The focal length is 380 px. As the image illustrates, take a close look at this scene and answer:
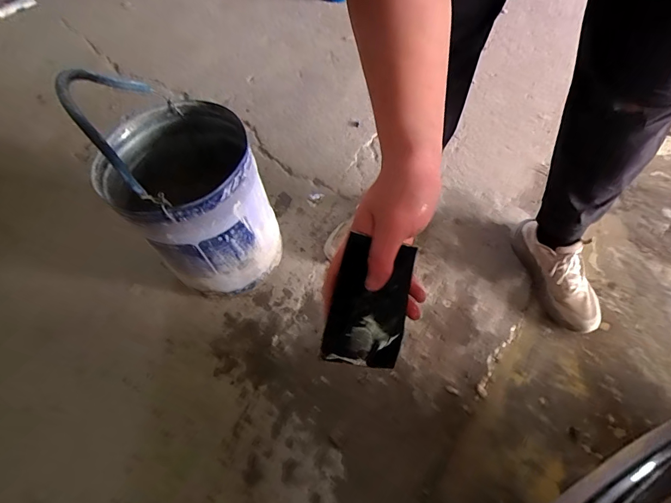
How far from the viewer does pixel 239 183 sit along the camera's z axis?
2.243ft

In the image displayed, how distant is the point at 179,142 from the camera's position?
2.616 ft

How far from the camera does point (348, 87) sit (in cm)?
126.0

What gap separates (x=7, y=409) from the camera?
814mm

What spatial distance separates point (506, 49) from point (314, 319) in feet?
3.859

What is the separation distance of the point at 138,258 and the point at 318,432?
2.931ft

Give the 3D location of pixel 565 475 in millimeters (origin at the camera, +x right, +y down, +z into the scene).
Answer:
(426, 415, 698)

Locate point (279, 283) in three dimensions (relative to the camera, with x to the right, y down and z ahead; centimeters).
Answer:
(-13.6, 7.9, 93.7)

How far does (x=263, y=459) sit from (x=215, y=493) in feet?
0.354

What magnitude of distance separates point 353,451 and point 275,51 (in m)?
1.363

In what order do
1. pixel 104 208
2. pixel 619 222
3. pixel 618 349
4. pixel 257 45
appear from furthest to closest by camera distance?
pixel 257 45, pixel 104 208, pixel 619 222, pixel 618 349

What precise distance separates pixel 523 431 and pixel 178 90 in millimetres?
1459

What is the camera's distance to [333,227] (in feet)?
3.269

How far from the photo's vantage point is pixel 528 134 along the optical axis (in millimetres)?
1155

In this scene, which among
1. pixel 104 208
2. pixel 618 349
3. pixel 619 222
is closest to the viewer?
pixel 618 349

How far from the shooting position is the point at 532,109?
120.2 centimetres

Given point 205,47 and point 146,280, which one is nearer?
point 146,280

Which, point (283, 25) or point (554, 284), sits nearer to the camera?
point (554, 284)

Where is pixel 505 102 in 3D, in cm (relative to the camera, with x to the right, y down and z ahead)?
(55.5, -48.7, 123.6)

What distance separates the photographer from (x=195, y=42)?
1.526 metres

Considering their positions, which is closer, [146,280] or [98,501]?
[98,501]

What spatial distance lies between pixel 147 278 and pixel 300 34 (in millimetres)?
1071

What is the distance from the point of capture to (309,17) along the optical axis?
152.3 centimetres
